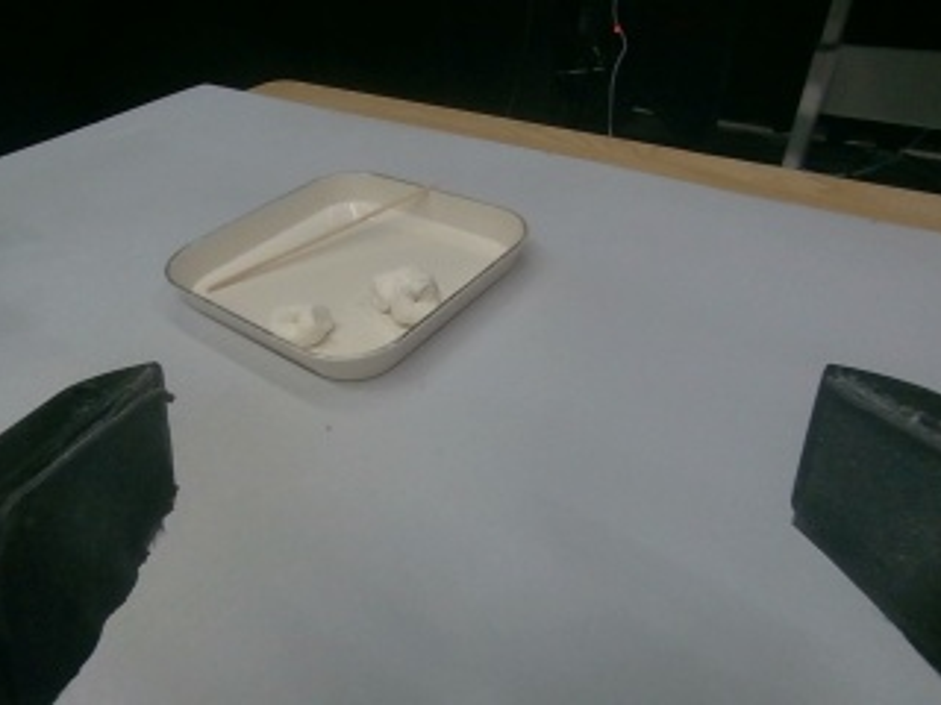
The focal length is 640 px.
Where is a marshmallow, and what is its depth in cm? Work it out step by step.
Position in the image: (407, 289)
Edges: (374, 296), (439, 296)
Apparent span = 439 − 374 = 65 px
Actual span ≈ 3.1 cm
Distance from the camera = focal length × actual span / apparent span = 640 × 3.1 / 65 = 30.5 cm
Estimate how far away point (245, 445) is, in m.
0.251
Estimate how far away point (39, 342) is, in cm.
31.7
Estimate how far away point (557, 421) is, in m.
0.248
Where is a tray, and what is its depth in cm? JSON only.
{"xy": [360, 227], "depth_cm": 38.2}
